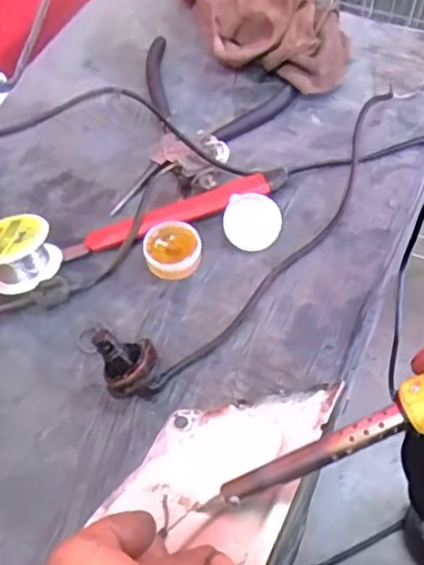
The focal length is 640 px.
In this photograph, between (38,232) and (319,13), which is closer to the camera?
(38,232)

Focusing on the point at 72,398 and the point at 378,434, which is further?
the point at 72,398

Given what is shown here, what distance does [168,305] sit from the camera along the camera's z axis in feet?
1.199

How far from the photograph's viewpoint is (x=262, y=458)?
1.018 ft

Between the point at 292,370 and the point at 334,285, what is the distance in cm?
6.0

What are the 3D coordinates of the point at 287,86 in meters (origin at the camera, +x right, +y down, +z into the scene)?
(0.053, -0.134, 0.452)

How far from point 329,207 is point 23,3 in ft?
0.965

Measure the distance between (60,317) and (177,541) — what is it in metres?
0.145

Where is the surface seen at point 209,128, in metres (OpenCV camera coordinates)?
(-0.001, -0.104, 0.449)

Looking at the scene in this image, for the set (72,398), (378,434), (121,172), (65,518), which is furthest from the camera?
(121,172)

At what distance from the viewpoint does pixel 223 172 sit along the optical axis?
0.404m

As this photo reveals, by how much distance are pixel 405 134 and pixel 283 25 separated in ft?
0.389

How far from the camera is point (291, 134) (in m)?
0.438

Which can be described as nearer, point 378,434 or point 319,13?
point 378,434

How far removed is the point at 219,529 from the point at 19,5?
1.379 feet

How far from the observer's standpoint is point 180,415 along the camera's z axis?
327 millimetres

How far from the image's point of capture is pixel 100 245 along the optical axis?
38.6cm

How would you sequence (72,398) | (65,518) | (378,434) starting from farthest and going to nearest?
1. (72,398)
2. (65,518)
3. (378,434)

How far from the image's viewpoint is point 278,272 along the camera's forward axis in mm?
370

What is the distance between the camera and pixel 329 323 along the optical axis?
351mm

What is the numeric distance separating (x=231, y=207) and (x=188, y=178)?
3.3 cm

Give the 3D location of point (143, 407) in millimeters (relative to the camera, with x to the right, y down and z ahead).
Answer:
(-36, 66, 333)

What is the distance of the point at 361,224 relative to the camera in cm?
39.4
